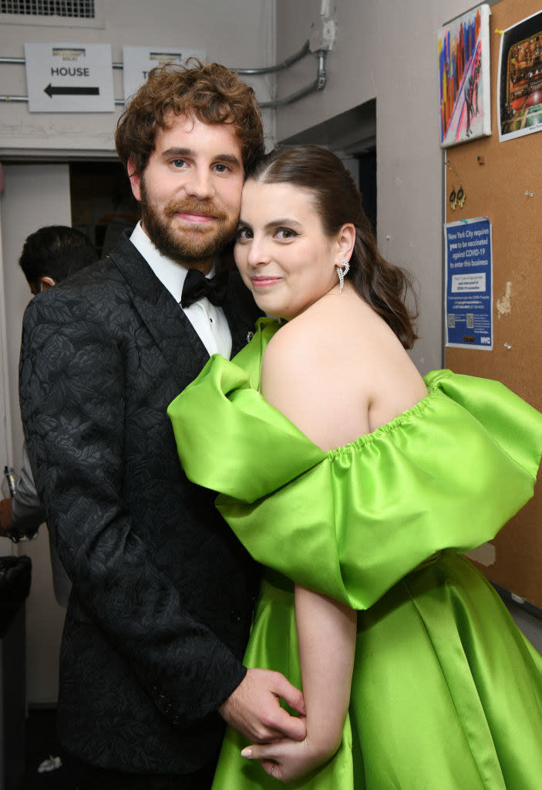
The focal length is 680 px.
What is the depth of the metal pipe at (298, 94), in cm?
260.0
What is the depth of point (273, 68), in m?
2.895
